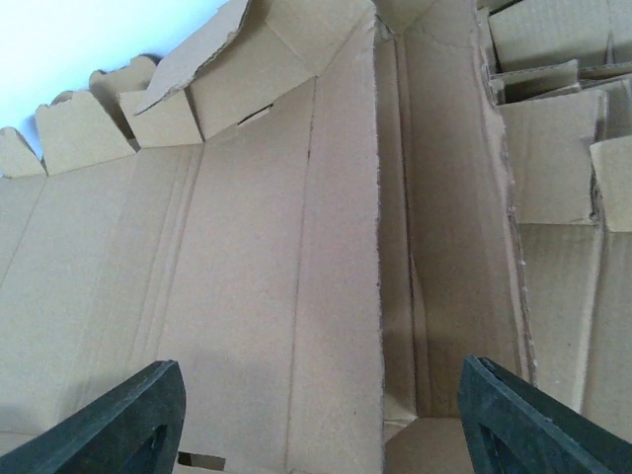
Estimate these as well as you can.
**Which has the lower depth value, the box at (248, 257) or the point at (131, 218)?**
box at (248, 257)

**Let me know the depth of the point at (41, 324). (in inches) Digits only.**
8.9

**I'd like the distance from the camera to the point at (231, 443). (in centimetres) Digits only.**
14.0

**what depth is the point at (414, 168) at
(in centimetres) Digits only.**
15.7

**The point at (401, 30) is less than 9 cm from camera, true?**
Nope.

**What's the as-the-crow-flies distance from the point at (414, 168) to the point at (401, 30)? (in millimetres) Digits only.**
73

